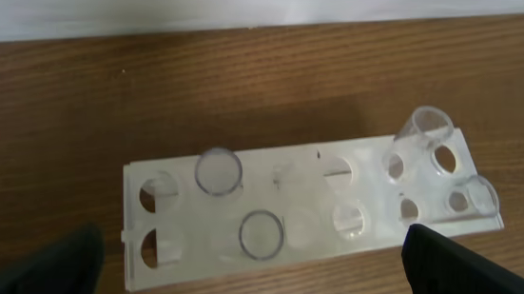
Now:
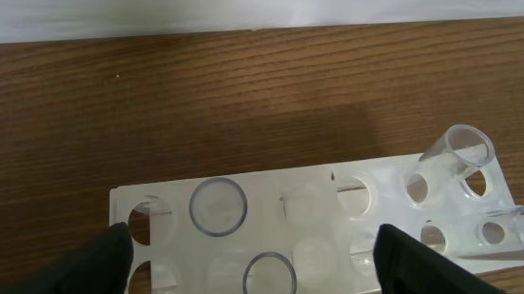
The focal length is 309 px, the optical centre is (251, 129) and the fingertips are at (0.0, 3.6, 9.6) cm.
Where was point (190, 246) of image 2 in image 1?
[194, 213]
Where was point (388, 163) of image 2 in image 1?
[367, 144]
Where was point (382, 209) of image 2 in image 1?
[363, 184]
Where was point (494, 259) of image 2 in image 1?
[457, 221]
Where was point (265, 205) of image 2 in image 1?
[259, 178]
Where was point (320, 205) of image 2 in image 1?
[307, 180]
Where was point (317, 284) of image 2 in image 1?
[304, 247]
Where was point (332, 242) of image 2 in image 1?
[317, 211]
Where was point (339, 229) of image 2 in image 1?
[324, 201]
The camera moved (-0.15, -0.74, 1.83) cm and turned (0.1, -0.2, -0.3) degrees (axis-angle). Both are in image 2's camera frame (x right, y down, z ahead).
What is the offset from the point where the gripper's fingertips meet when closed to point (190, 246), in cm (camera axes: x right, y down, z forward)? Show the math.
Same point in image 1: (194, 213)
Lens distortion: small
Corrected for the turn = (194, 213) rotated by (-0.1, 0.2, 0.3) degrees = (195, 213)
Parallax in y = 213 − 246 = -33 px
Pixels from centre = 213 − 129 = 84 px
Depth = (focal length × move down − pixels from centre × move ahead) ÷ parallax = (309 × (-0.74) − 84 × 1.83) ÷ (-33) = (-228.66 − 153.72) ÷ (-33) = -382.38 ÷ (-33) = 11.6 cm
Right of the camera = (x − centre x) × depth ÷ focal length = (190 − 251) × 11.6 ÷ 309 = -2.3 cm
Down from the camera = (y − centre y) × depth ÷ focal length = (246 − 129) × 11.6 ÷ 309 = 4.4 cm
From the fingertips = (right, down, depth) − fingertips = (-2.3, 4.4, 11.6) − (0.0, 3.6, 9.6) = (-2.3, 0.8, 2.0) cm
Would the fingertips close on that exact spot? maybe
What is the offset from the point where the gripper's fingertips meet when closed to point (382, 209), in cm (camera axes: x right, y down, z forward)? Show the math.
Same point in image 1: (363, 184)
Lens distortion: small
Corrected for the turn = (363, 184) rotated by (-0.1, 0.2, 0.3) degrees = (364, 185)
Parallax in y = 185 − 209 = -24 px
Pixels from centre = 185 − 129 = 56 px
Depth = (focal length × move down − pixels from centre × move ahead) ÷ parallax = (309 × (-0.74) − 56 × 1.83) ÷ (-24) = (-228.66 − 102.48) ÷ (-24) = -331.14 ÷ (-24) = 13.8 cm
Right of the camera = (x − centre x) × depth ÷ focal length = (382 − 251) × 13.8 ÷ 309 = 5.9 cm
Down from the camera = (y − centre y) × depth ÷ focal length = (209 − 129) × 13.8 ÷ 309 = 3.6 cm
From the fingertips = (right, down, depth) − fingertips = (5.9, 3.6, 13.8) − (0.0, 3.6, 9.6) = (5.9, 0.0, 4.2) cm
Would the fingertips close on that exact spot? no
